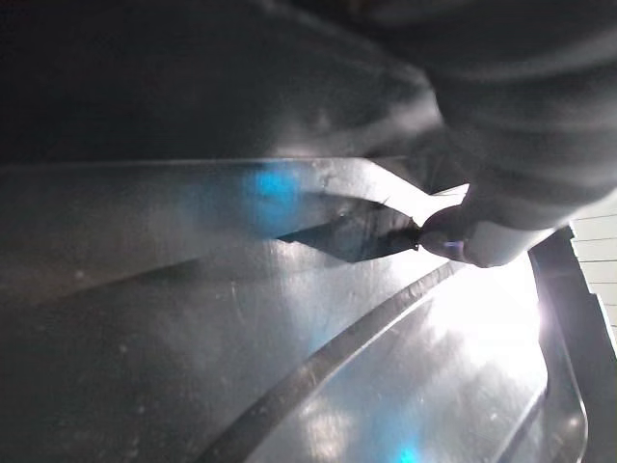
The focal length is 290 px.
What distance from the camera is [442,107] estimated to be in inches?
2.55

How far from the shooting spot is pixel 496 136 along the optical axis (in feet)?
0.18

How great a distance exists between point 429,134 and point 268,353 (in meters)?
0.09

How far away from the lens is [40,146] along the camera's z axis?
0.160ft

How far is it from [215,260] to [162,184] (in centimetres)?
2.4

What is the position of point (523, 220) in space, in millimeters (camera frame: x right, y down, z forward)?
(45, -5, 64)

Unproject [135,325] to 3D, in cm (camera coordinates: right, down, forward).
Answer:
(-4.4, 2.0, 7.1)

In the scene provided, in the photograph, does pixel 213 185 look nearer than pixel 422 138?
Yes

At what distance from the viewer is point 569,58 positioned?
41mm

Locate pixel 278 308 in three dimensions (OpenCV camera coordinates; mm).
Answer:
(-12, 21, 91)

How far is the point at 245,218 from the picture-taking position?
0.09 metres

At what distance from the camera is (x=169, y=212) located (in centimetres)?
7.3

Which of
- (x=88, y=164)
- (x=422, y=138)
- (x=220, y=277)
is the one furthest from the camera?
(x=422, y=138)

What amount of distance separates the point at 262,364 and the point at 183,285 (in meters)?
0.03

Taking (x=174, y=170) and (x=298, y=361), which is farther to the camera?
(x=298, y=361)

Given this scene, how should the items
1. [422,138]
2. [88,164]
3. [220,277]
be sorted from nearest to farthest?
[88,164], [220,277], [422,138]

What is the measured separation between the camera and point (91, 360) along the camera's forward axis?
6.5 centimetres

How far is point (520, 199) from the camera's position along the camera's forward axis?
0.07 meters

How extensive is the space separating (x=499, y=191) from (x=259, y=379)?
0.08 meters

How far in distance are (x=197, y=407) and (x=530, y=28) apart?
0.10 m

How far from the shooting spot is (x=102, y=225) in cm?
6.5
